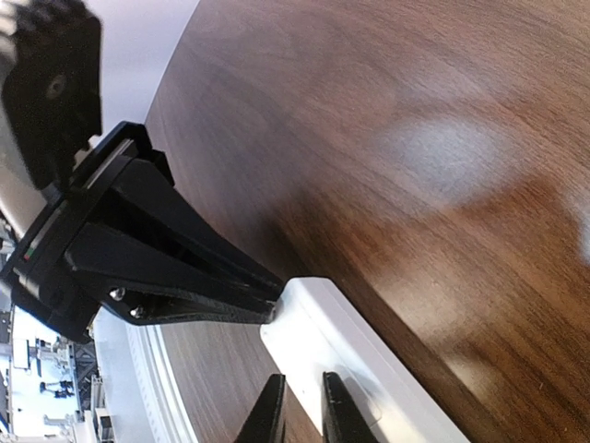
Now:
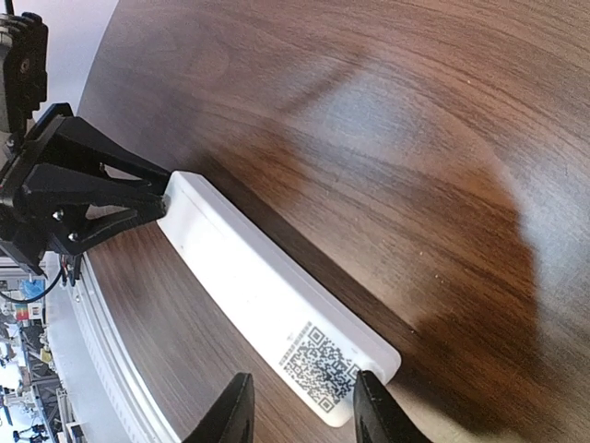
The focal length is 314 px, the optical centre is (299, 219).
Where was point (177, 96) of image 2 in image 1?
[296, 129]
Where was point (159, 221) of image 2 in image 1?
[261, 326]
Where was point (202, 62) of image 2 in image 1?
[341, 89]
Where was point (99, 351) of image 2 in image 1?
[147, 377]
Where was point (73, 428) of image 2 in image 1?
[102, 418]
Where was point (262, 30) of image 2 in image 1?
[454, 71]
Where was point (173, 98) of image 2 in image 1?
[289, 129]
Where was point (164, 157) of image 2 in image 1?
[269, 212]
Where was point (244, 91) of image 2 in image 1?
[423, 167]
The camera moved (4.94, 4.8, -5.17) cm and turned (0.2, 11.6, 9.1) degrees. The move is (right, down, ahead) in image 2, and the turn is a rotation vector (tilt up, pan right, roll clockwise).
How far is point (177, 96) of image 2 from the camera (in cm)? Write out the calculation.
Match in image 1: (296, 129)
Lens distortion: too large to triangulate
Depth by eye: about 21.0 cm
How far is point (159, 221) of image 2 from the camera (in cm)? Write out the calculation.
Match in image 1: (261, 326)
Lens distortion: too large to triangulate
Depth by eye: about 17.3 cm
